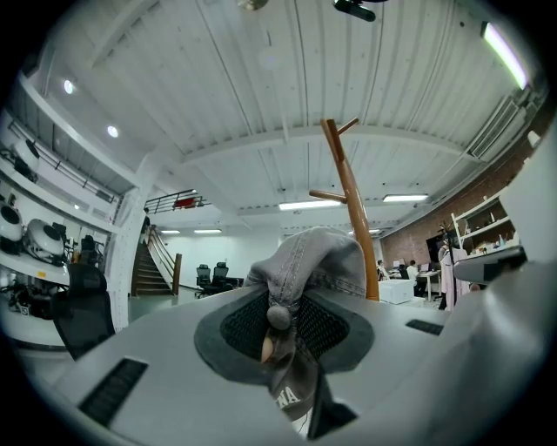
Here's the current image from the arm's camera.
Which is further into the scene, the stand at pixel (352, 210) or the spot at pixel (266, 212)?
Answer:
The spot at pixel (266, 212)
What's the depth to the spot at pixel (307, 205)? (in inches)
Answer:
95.2 in
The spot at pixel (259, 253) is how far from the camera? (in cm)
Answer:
409.4 cm
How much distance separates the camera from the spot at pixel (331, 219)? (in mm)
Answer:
4168 mm
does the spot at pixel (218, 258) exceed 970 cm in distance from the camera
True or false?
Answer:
False
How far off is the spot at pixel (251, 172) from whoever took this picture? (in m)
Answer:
2.179 m
